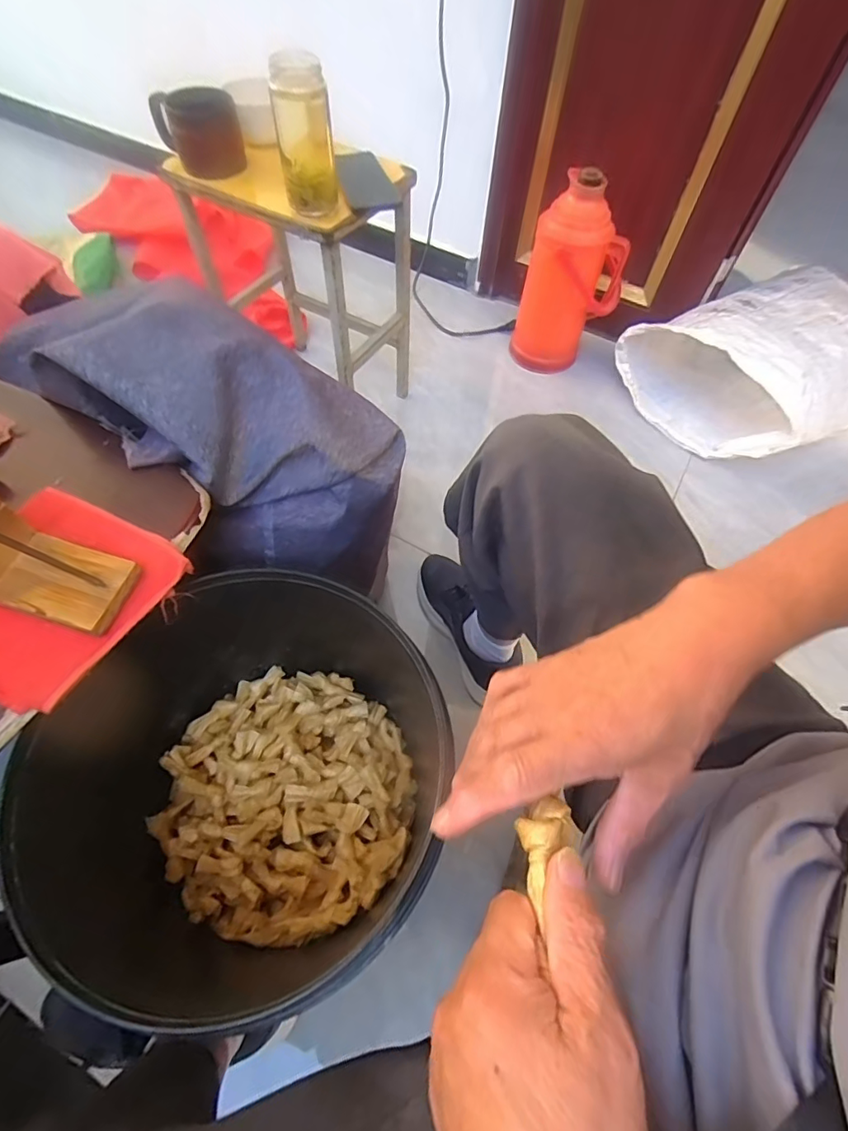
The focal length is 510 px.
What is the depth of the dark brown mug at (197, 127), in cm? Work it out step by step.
Edges: (156, 130), (241, 131)
Real size ≈ 12.0 cm
Apparent size = √((241 - 156)² + (131 - 130)²) = 85 px
Distance = focal length × real size / apparent size = 510 × 12.0 / 85 = 72.0 cm
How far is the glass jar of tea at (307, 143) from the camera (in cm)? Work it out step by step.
Edges: (291, 48), (317, 217)
Real size ≈ 20.6 cm
Apparent size = √((317 - 291)² + (217 - 48)²) = 171 px
Distance = focal length × real size / apparent size = 510 × 20.6 / 171 = 61.4 cm
